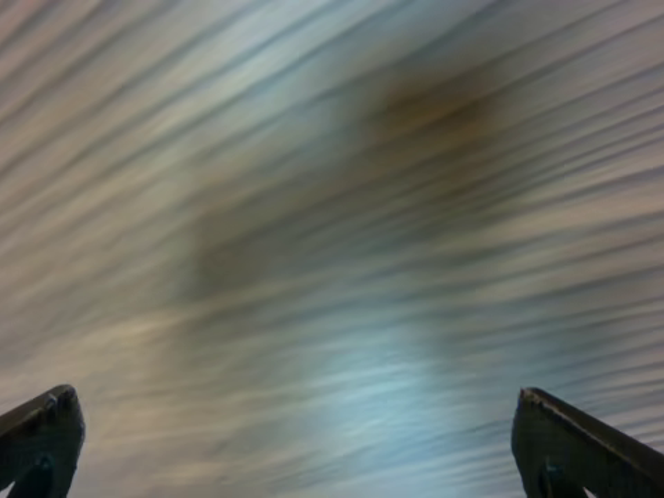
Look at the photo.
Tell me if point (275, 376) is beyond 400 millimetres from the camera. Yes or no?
no
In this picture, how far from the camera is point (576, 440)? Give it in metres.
0.078 metres
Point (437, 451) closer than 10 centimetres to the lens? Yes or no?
no
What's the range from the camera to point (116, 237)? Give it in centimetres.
14.4 centimetres
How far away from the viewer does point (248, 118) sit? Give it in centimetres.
12.5 centimetres
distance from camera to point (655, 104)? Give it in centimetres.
11.5 centimetres
